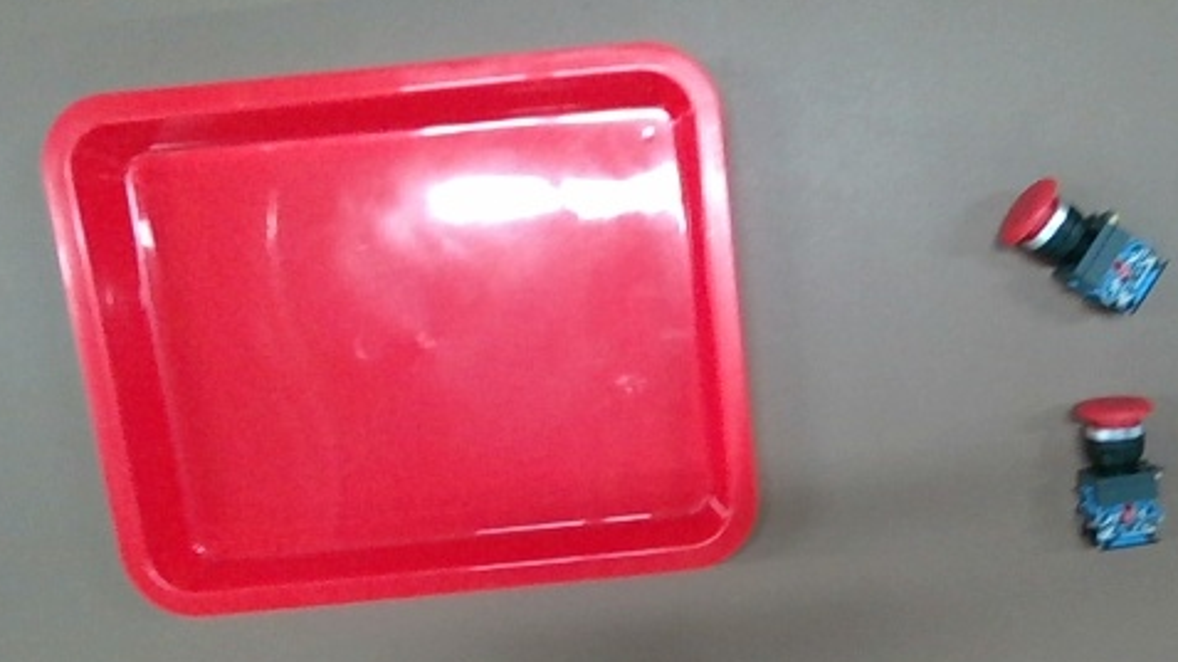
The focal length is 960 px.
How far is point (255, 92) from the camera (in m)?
0.454
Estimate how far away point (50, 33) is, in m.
0.480
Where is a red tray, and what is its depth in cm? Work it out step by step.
Pixel: (403, 322)
Edges: (82, 362), (739, 300)
Apparent span = √((739 - 82)² + (362 - 300)²) = 660 px
Actual span ≈ 33.2 cm
Distance = focal length × actual span / apparent span = 960 × 33.2 / 660 = 48.3 cm
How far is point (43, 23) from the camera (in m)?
0.479
